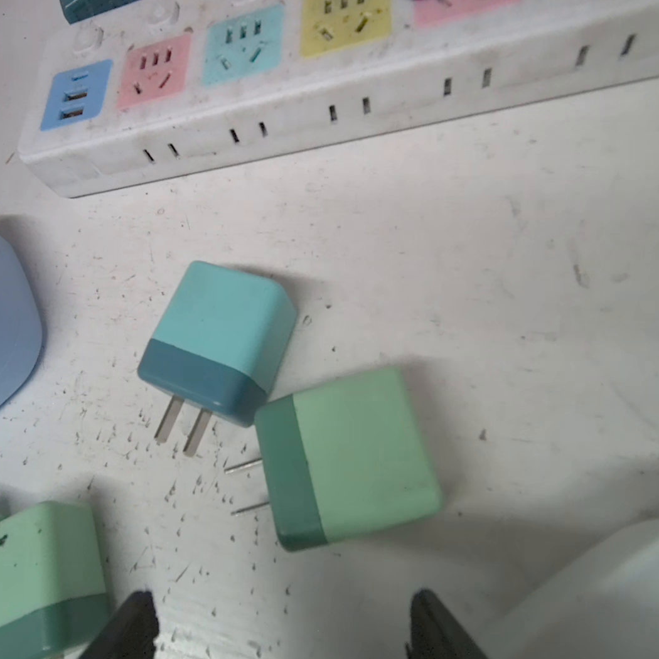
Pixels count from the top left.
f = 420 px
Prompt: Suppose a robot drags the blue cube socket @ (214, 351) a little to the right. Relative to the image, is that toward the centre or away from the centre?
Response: toward the centre

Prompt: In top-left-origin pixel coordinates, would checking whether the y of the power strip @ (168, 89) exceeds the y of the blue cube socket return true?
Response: no

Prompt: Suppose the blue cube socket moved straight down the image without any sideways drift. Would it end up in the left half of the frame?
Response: yes

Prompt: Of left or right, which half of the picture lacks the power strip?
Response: right

